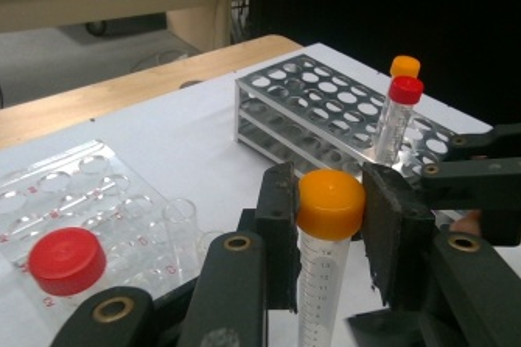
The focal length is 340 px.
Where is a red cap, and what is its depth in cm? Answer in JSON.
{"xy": [66, 257], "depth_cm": 10.8}
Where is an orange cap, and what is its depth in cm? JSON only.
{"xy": [338, 215], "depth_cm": 9.3}
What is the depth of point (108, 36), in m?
2.006
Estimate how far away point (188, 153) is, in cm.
34.2
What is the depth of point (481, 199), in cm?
13.9
